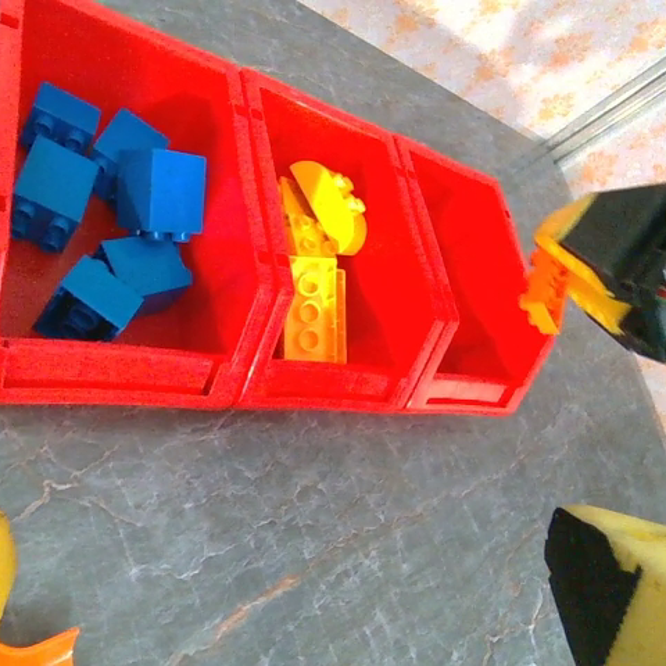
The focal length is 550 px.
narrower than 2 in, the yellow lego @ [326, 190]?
Yep

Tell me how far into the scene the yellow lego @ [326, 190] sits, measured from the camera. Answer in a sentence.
The camera is separated from the yellow lego @ [326, 190] by 13.1 in.

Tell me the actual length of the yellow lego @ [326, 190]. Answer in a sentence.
At full length, the yellow lego @ [326, 190] measures close to 2.4 in.

